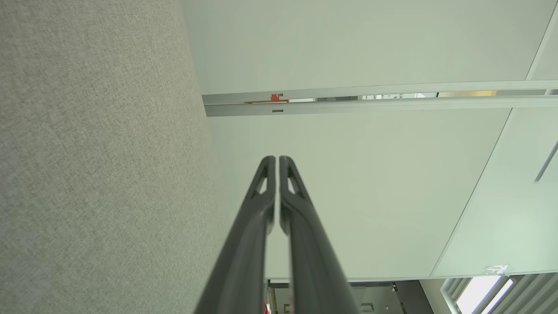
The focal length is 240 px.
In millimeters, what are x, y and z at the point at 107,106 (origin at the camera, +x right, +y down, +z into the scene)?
(-140, -41, 184)

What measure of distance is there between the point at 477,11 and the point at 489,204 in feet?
2.488

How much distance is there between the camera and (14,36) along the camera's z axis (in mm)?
116

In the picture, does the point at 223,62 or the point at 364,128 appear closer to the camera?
the point at 223,62

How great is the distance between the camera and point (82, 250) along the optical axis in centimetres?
16.0

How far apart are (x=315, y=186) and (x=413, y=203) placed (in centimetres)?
40.2

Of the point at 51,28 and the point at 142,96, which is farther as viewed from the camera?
the point at 142,96

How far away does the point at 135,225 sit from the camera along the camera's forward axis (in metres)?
0.215

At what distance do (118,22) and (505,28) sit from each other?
89.0 centimetres

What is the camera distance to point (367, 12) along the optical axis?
605 millimetres

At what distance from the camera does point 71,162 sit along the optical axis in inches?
5.97

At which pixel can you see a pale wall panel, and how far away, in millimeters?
[371, 187], 915 millimeters

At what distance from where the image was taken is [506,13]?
23.48 inches

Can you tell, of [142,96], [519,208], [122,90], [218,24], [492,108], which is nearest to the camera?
[122,90]

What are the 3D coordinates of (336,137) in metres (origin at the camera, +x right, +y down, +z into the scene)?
(0.191, -0.068, 0.801)

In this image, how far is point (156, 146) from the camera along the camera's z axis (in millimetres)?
253

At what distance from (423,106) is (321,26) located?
1.316ft

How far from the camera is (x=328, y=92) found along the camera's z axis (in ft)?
2.358
